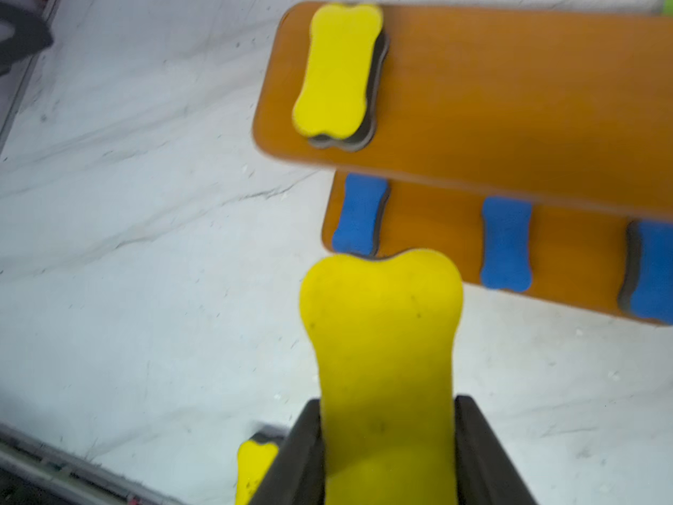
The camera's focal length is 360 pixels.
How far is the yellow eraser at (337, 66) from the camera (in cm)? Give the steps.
Actual span ≈ 6.9 cm
Opposite edges: (326, 135), (348, 6)
Span in pixels = √((348 - 326)² + (135 - 6)²) = 131 px
Depth = focal length × actual span / span in pixels = 360 × 6.9 / 131 = 19.0 cm
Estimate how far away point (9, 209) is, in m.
0.44
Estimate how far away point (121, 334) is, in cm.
36.9
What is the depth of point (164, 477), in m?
0.33
